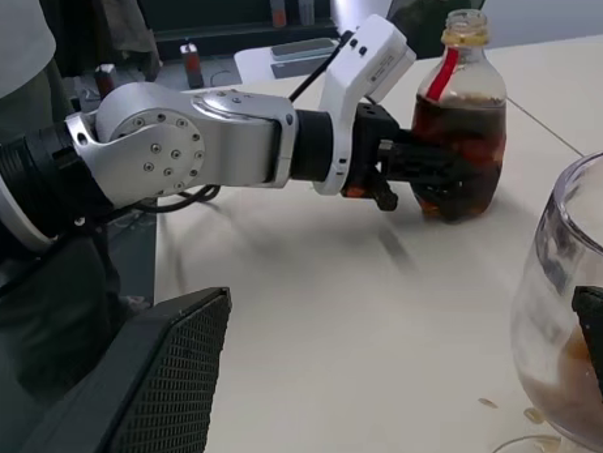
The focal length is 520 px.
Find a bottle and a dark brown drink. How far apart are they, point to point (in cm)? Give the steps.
Bottle: at (462, 98), depth ≈ 35.3 cm
Dark brown drink: at (465, 124), depth ≈ 36.1 cm
Gap across the image ≈ 1.7 cm
Depth gap = 36.1 - 35.3 = 0.8 cm
Total distance = √(gap across the image² + depth gap²) = √(1.7² + 0.8²) = 1.9 cm
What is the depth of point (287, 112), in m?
0.333
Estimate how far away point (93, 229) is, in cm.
31.6
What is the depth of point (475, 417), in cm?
26.9
